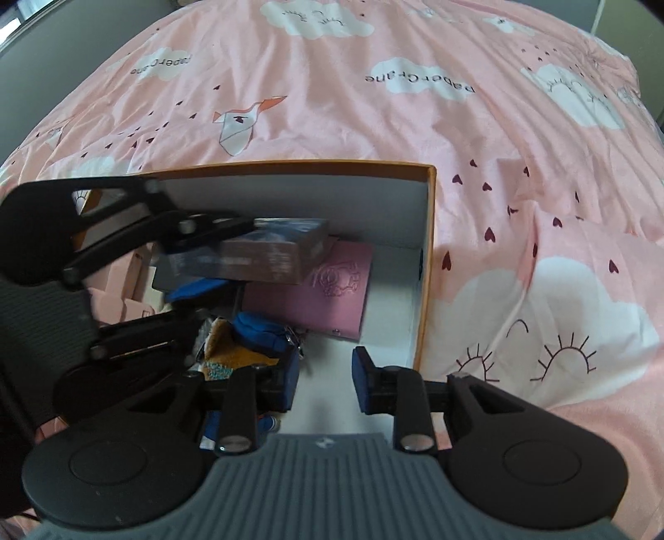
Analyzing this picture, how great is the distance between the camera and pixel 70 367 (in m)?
0.106

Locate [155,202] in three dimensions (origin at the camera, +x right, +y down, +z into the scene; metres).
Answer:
(-0.081, -0.036, 0.128)

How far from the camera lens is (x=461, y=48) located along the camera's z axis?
0.425 meters

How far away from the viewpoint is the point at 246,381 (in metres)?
0.087

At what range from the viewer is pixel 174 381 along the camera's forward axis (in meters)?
0.082

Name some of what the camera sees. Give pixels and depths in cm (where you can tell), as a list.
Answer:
- pink notebook [320, 291]: 24.8 cm
- plush toy [245, 345]: 21.1 cm
- container [430, 249]
- pink cloud-print sheet [415, 104]: 34.3 cm

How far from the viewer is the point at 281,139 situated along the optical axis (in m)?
0.329

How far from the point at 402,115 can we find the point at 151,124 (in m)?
0.416

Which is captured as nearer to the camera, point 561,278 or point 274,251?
point 274,251

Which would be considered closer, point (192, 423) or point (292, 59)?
point (192, 423)

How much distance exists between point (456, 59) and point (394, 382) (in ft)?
1.812

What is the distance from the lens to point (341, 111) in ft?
1.161

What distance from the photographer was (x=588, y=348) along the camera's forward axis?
0.160 meters

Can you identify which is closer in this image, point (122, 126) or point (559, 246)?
point (559, 246)

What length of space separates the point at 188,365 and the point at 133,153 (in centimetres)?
37.2

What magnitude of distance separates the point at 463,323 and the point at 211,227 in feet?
0.629

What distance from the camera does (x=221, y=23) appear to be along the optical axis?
483mm

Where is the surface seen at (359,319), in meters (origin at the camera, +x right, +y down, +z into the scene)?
(0.025, 0.031, 0.239)
